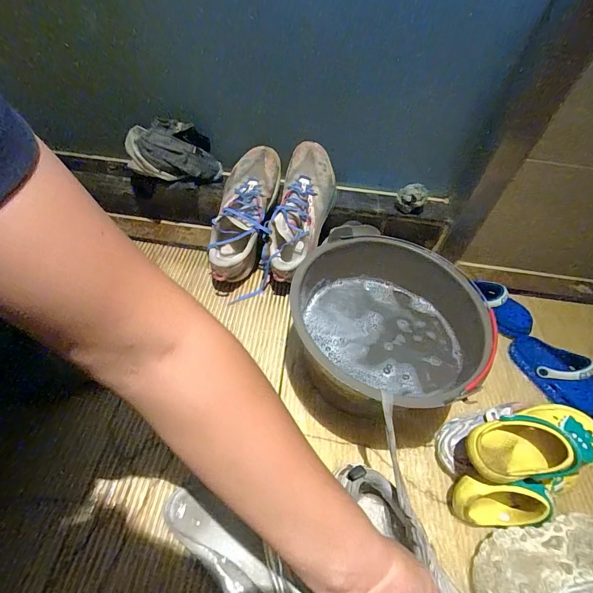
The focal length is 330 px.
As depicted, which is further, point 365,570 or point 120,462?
point 120,462

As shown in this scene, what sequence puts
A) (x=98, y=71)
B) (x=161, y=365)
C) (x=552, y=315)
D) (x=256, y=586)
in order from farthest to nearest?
(x=552, y=315), (x=98, y=71), (x=256, y=586), (x=161, y=365)

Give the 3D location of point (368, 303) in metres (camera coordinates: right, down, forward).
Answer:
(0.121, 0.012, 0.558)

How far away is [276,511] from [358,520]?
0.066 m

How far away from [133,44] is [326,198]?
40.7 centimetres

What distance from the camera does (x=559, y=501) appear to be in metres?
0.468

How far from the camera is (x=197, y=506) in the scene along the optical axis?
431 mm

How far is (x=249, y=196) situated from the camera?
2.085 feet

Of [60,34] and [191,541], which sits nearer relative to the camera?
[191,541]

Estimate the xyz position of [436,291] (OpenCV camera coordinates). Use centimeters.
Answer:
(22.6, -0.8, 53.6)

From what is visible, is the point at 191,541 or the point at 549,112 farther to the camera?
the point at 549,112

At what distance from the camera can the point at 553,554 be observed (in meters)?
0.383

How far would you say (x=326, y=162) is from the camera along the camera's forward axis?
64.1 centimetres

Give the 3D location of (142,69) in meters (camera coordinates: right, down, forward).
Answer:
(-0.271, -0.400, 0.582)

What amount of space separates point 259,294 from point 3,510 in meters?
0.457

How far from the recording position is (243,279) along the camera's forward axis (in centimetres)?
66.0

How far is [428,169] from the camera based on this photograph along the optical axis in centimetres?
69.6

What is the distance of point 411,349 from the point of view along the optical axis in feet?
1.586

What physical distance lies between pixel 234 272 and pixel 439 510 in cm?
48.8

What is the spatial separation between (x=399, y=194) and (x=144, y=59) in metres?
0.527

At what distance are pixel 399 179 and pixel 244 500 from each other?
685mm

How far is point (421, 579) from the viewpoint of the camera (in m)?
0.253

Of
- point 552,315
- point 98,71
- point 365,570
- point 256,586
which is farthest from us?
point 552,315
